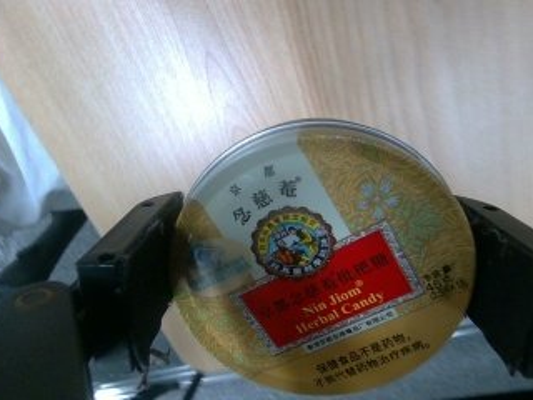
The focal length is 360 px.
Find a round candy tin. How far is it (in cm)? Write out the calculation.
Position in the image: (323, 254)
Edge pixels: (175, 257), (472, 257)
Size in pixels = 472 - 175 = 297 px
Physical size ≈ 6.6 cm
Distance from the camera = focal length · physical size / size in pixels = 360 · 6.6 / 297 = 8.0 cm
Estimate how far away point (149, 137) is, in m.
0.232
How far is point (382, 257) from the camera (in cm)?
7.9
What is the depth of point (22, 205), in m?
0.308
